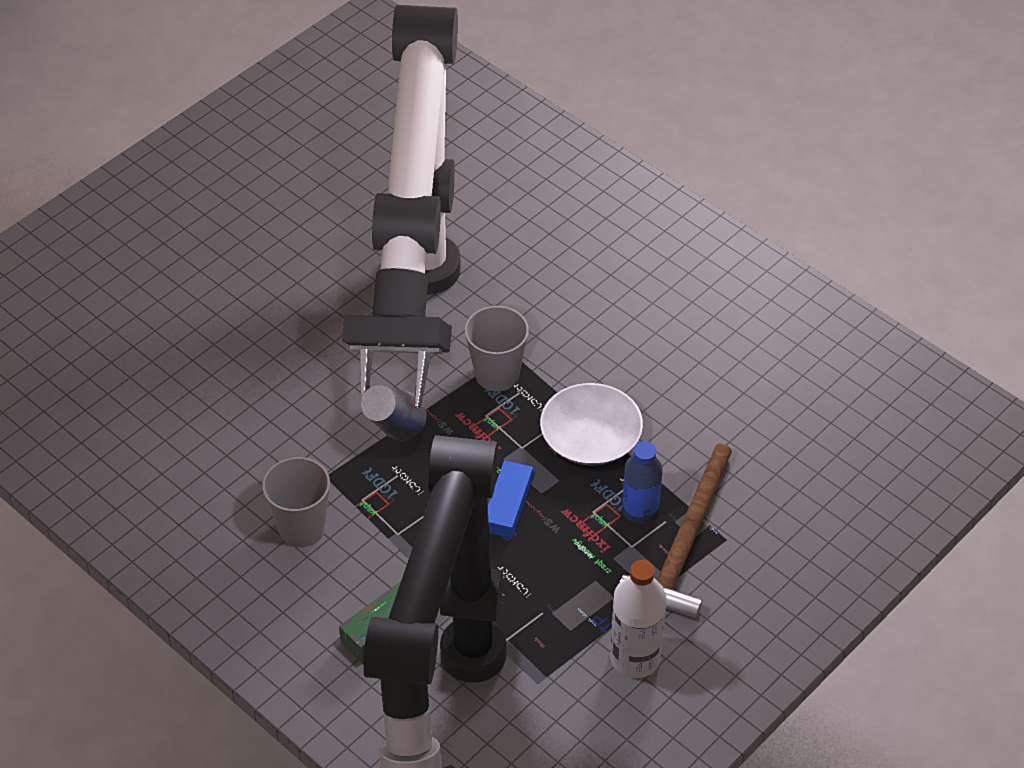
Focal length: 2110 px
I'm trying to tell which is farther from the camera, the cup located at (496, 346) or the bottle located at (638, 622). The cup.
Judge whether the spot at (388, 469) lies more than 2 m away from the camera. Yes.
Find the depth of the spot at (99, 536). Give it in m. Around 2.90 m.
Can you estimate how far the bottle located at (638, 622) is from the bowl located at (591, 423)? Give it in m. Around 0.44 m.
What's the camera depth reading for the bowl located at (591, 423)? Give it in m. Around 3.02 m.
